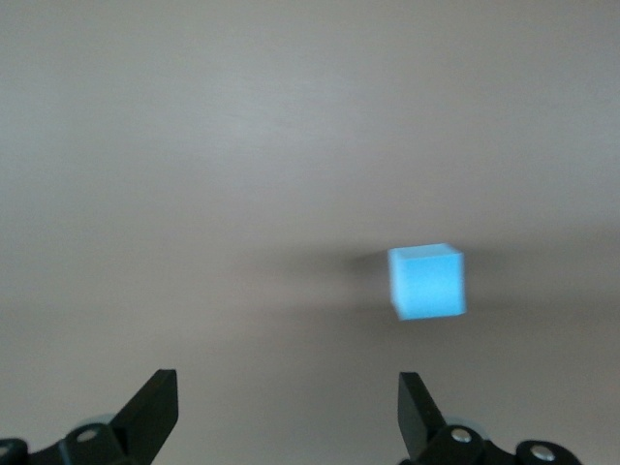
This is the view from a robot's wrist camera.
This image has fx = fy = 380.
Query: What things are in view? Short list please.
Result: light blue block, two black gripper fingers, plain grey surface
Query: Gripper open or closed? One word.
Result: open
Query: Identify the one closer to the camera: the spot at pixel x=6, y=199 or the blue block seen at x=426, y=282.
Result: The blue block seen at x=426, y=282
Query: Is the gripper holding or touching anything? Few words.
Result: no, nothing
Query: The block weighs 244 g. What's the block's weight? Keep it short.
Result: 244 g
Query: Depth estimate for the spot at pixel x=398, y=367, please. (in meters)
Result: Roughly 0.448 m
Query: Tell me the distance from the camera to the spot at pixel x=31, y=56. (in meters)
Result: Roughly 0.396 m
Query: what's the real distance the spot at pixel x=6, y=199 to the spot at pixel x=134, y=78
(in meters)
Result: Roughly 0.205 m
